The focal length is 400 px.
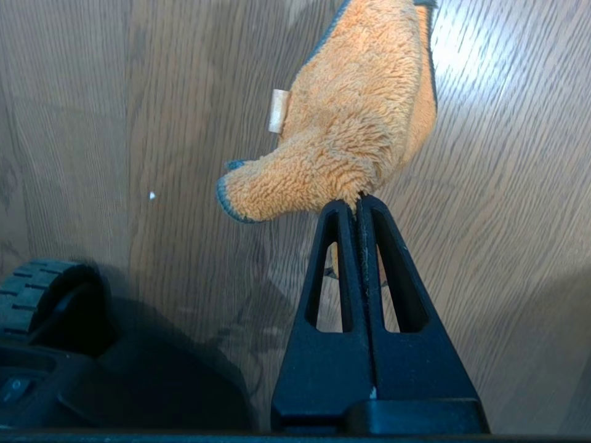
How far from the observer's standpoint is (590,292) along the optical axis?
45.7cm

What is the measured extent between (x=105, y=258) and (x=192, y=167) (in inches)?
7.10

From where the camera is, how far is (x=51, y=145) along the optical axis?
46.7 centimetres

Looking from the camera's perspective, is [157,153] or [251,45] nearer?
[251,45]

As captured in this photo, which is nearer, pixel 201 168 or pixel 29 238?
pixel 201 168

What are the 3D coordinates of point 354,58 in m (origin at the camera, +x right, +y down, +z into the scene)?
(0.024, -0.068, 0.162)

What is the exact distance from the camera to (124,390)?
36.9 cm

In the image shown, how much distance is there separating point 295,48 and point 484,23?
18.4cm

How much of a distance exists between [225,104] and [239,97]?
17 millimetres

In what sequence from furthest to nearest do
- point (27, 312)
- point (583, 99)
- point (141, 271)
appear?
point (141, 271), point (27, 312), point (583, 99)

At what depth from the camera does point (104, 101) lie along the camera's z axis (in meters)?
0.438

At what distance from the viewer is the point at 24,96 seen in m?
0.448

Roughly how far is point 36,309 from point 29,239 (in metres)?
0.146

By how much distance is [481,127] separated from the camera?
40.0 centimetres

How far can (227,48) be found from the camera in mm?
401

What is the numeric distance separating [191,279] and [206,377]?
0.130 meters

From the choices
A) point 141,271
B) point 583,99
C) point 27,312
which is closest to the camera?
point 583,99

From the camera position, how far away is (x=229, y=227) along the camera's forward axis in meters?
0.480

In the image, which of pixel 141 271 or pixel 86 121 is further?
pixel 141 271

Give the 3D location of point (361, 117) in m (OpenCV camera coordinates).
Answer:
(0.025, -0.040, 0.149)

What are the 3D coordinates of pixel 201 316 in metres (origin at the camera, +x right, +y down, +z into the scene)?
(-0.128, 0.128, 0.539)

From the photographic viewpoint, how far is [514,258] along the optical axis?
1.483 feet

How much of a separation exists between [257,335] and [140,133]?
0.968ft
